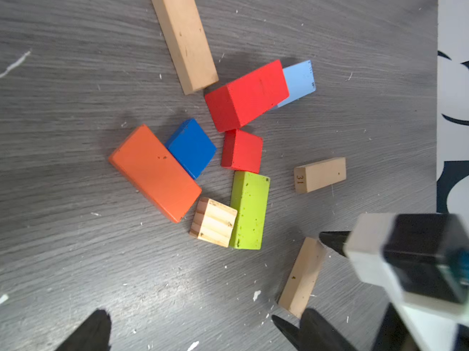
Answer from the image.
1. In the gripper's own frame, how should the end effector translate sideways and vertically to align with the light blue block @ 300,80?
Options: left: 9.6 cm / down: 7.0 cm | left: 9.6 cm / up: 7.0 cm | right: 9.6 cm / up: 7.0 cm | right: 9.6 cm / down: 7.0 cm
right: 9.6 cm / up: 7.0 cm
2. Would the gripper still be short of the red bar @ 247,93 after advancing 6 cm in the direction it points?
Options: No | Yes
Yes
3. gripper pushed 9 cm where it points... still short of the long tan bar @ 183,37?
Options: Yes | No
Yes
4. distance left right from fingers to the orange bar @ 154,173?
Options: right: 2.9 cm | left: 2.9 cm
left: 2.9 cm
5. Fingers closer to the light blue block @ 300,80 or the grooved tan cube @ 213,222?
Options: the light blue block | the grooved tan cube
the grooved tan cube
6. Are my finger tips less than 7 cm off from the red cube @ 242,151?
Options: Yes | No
No
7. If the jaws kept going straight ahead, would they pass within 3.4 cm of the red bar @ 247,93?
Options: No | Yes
No
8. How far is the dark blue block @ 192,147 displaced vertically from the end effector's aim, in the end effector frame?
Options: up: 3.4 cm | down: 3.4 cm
up: 3.4 cm
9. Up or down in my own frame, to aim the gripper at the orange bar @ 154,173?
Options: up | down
up
